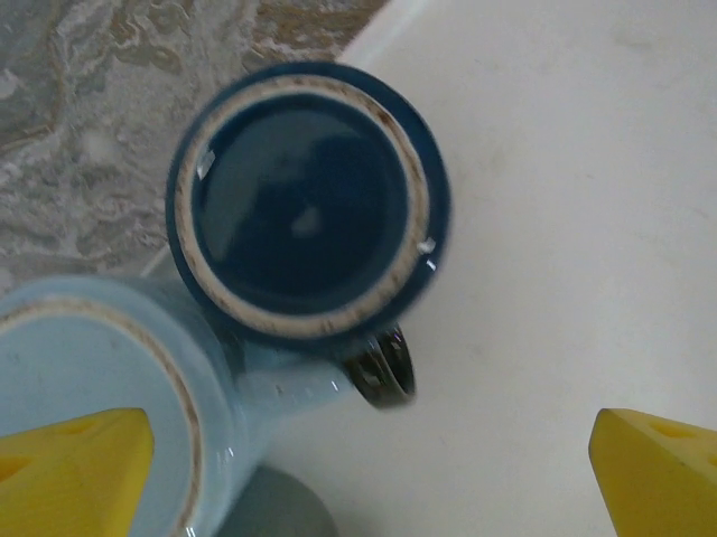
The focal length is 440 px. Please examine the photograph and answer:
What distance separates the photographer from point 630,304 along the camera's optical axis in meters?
0.185

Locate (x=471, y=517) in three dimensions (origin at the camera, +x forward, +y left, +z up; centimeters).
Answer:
(19.8, -4.9, -11.3)

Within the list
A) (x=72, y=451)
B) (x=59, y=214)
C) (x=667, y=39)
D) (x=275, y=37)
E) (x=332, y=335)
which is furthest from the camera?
(x=59, y=214)

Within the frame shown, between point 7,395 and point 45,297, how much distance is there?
34mm

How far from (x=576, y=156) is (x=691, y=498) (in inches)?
6.00

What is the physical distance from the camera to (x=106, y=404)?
0.432ft

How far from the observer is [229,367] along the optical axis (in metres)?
0.134

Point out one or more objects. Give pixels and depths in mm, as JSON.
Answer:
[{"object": "white plastic tray", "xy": [560, 201], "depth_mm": 188}, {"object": "pale blue mug", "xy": [91, 382], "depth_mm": 132}]

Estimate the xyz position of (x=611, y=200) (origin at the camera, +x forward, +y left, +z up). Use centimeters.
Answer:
(18.5, -10.5, 2.9)

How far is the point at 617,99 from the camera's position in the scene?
18.3 cm

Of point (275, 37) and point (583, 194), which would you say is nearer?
point (583, 194)

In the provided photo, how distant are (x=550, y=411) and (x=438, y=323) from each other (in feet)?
0.202

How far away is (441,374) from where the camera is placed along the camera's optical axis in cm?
19.8

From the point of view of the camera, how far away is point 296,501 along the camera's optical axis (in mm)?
198

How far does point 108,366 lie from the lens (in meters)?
0.131

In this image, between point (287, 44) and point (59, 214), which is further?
point (59, 214)

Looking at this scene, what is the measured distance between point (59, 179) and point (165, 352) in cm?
16.2

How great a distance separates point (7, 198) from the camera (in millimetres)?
234
